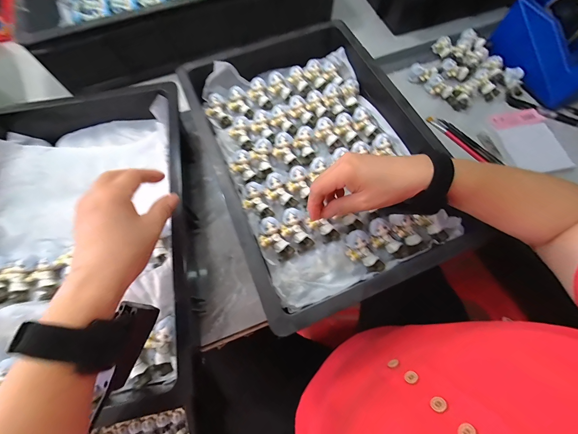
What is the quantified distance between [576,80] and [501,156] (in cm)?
15.9

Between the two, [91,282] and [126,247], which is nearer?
[91,282]

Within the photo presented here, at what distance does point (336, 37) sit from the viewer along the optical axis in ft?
1.512

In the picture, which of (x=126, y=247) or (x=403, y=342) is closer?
(x=126, y=247)

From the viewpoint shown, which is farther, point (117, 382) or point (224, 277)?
point (224, 277)

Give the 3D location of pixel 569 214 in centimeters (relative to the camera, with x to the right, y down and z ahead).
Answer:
(29.0, -0.3, 26.1)

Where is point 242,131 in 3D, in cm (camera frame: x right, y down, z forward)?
(-7.8, -14.3, 42.4)

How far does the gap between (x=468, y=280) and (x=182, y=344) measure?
0.720 m

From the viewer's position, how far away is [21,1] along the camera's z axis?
44.0cm

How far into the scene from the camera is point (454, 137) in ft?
1.513

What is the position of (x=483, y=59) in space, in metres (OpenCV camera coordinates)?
(0.380, -0.309, 0.493)

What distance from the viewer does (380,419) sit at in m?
0.208

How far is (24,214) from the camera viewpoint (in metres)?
0.377

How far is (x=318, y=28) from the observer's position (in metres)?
0.455

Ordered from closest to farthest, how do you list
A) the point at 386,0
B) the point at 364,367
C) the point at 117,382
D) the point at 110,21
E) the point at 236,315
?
the point at 117,382
the point at 364,367
the point at 236,315
the point at 110,21
the point at 386,0

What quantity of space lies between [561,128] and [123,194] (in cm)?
66.4

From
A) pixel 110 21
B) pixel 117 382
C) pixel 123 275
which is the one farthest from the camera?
pixel 110 21

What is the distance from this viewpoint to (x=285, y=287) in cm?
34.1

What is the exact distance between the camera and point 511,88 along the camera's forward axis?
1.529 feet

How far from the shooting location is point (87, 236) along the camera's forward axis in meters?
0.190

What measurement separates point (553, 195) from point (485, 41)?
0.407 meters

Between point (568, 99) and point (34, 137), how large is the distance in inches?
36.13

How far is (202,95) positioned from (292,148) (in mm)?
191
